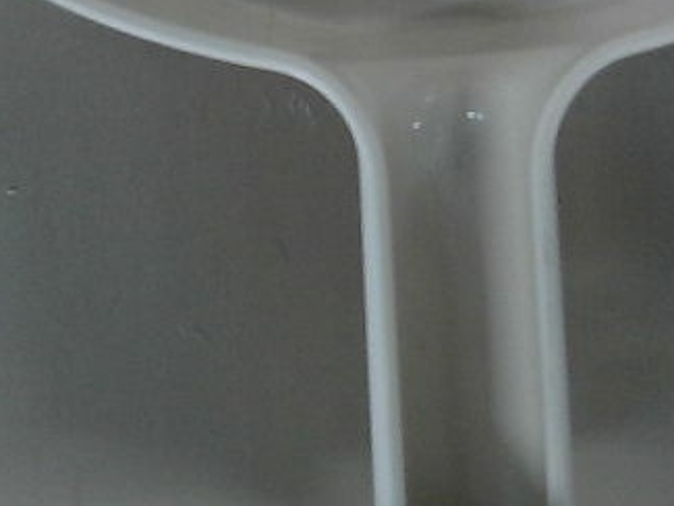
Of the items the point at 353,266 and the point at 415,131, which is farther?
the point at 353,266

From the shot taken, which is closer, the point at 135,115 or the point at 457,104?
the point at 457,104

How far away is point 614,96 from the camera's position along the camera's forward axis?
21.0 centimetres

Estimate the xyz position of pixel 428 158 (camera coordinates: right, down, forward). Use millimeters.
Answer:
(15, -16, 158)

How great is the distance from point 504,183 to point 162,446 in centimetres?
11.3

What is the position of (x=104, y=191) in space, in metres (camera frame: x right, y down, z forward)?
(-0.052, -0.014, 0.220)

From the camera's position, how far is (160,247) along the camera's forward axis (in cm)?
22.1

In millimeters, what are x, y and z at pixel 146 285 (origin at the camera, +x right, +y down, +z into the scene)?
(-43, 7, 222)

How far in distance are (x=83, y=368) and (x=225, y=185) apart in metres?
0.05

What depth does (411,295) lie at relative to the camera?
0.501 feet

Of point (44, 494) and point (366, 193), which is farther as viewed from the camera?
point (44, 494)

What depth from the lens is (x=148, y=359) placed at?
224 millimetres

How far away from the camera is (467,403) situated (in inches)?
6.02

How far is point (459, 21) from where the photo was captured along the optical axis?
210 mm

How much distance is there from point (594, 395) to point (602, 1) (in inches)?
3.47

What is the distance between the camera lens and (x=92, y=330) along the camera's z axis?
0.22 m

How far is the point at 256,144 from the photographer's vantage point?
0.22 m

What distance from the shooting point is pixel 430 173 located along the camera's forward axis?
6.21 inches

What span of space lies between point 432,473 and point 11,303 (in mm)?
119
